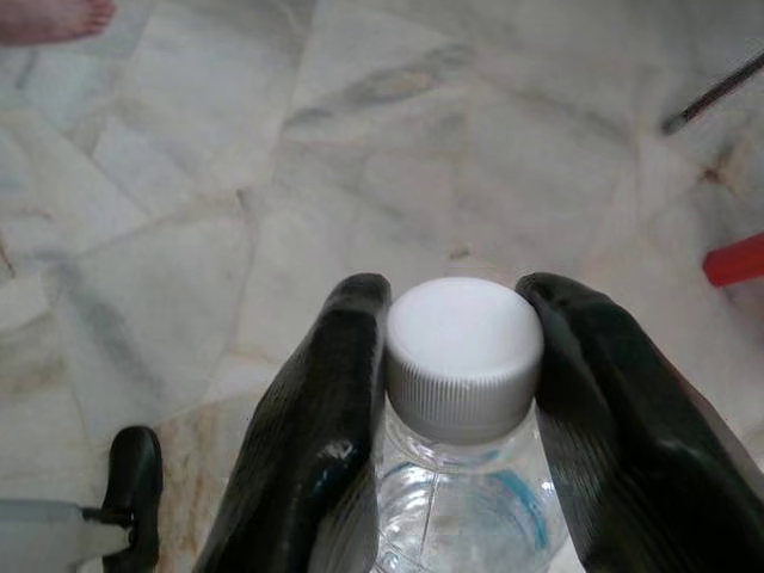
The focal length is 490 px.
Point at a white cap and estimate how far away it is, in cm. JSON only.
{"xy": [466, 337], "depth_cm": 8.0}
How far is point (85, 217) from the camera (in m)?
0.832
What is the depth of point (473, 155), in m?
0.871
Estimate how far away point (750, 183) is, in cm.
88.4
